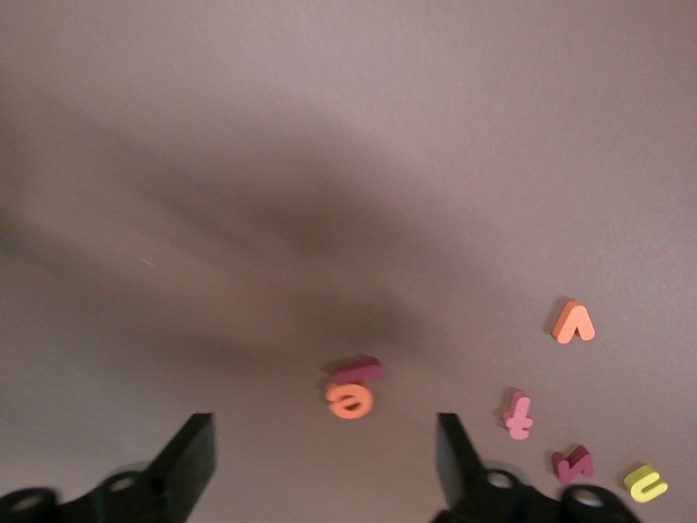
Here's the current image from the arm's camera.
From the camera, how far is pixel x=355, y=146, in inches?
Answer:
8.2 inches.
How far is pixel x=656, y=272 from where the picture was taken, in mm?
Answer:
244 millimetres.
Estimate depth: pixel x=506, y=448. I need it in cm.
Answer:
28.2 centimetres.
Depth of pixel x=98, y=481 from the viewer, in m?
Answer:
0.266 metres.
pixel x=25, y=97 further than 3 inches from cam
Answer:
Yes.
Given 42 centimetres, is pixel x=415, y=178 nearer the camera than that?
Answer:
Yes.
